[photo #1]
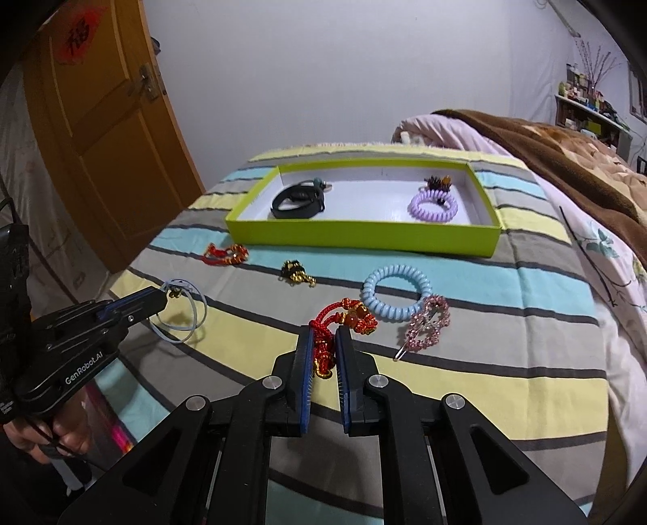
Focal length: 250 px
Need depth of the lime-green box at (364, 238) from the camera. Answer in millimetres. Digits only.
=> 220
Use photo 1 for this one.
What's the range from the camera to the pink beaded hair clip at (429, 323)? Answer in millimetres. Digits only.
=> 158
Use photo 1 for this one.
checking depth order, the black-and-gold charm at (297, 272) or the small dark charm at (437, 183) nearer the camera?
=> black-and-gold charm
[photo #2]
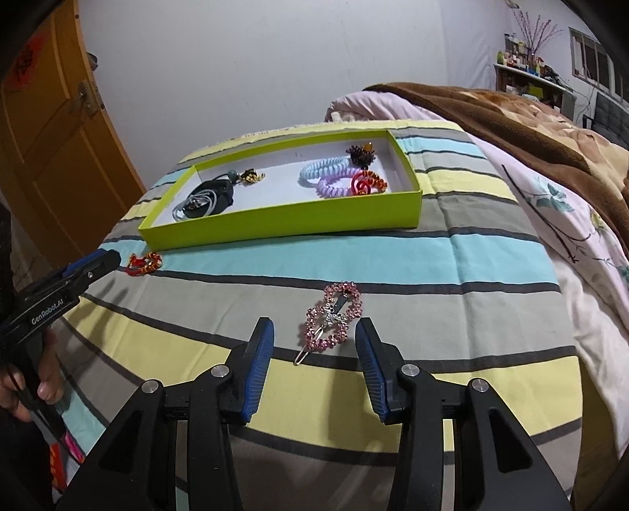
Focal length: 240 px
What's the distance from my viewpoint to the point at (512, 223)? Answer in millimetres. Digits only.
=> 158
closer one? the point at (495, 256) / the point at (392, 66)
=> point at (495, 256)
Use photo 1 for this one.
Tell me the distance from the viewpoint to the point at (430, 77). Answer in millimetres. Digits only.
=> 983
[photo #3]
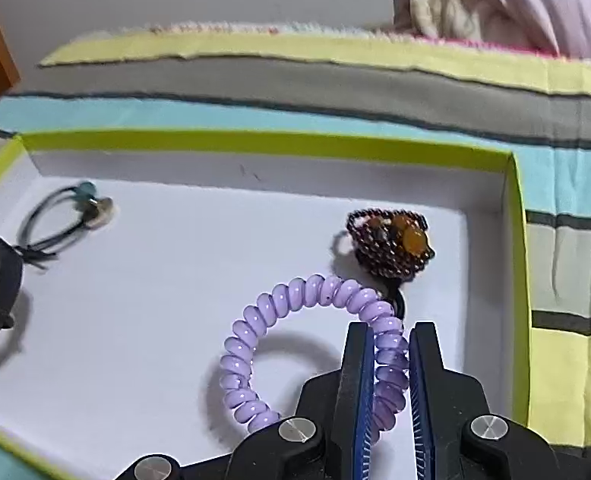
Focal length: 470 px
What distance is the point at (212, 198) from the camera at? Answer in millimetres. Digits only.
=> 222
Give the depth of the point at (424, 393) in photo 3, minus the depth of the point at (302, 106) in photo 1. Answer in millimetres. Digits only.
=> -988
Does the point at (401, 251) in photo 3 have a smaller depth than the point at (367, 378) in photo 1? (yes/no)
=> no
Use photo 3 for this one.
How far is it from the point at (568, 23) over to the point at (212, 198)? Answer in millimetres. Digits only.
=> 357
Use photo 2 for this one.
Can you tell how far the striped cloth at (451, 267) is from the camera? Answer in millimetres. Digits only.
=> 148
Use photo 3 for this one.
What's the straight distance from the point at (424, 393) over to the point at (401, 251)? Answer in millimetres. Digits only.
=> 78
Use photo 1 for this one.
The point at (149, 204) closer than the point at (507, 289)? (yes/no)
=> no
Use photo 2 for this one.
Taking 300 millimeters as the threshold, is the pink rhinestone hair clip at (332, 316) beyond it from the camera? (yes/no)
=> no
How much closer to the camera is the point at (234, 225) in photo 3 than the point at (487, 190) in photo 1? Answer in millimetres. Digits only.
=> 61
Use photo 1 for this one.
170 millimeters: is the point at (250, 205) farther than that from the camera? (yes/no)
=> yes
